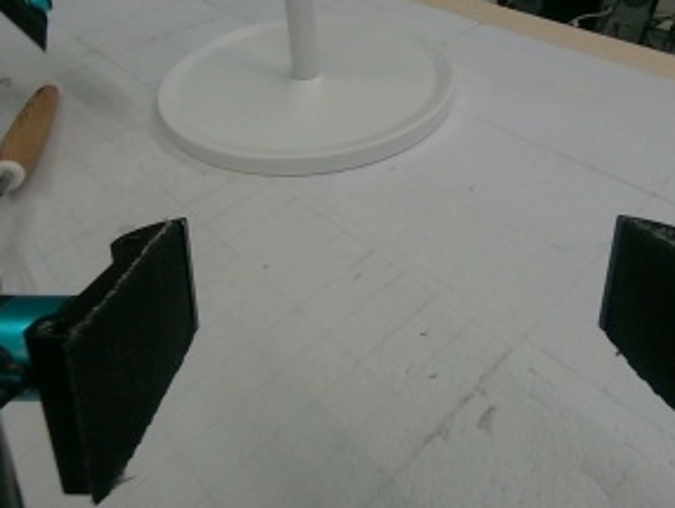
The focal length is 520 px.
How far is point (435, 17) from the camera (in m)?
0.455
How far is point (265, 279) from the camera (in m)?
0.238
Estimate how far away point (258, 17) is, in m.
0.475
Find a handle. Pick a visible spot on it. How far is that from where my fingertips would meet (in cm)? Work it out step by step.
Where the fingertips would meet: at (384, 253), depth: about 11.2 cm
Handle: at (20, 150), depth: about 29.9 cm
Forward = object depth - fingertip depth = 29.9 - 11.2 = 18.7 cm
Right of the fingertips: about -19.9 cm
Down from the fingertips: about -5.0 cm
Total distance = sqrt(forward^2 + right^2 + down^2) = sqrt(18.7^2 + (-19.9)^2 + (-5.0)^2) = 27.8 cm
